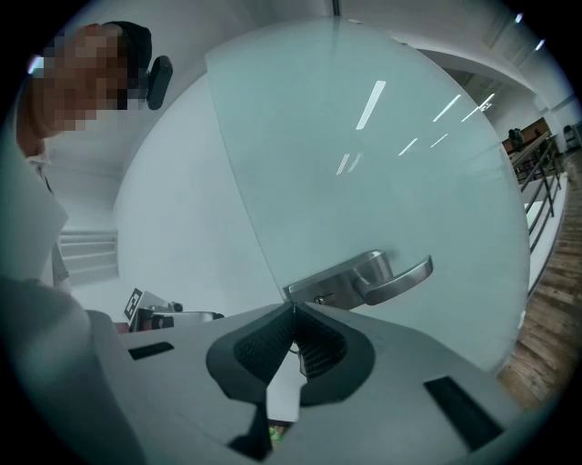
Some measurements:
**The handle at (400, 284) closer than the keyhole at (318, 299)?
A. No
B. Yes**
B

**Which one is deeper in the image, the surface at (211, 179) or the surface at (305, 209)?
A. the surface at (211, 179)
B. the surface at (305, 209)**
A

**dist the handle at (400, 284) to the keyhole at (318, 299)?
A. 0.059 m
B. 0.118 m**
B

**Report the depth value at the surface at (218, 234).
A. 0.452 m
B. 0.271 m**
B

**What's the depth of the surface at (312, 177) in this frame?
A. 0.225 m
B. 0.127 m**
A

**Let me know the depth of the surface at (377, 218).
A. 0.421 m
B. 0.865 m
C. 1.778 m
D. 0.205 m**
D

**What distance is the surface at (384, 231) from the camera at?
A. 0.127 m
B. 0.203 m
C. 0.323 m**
B

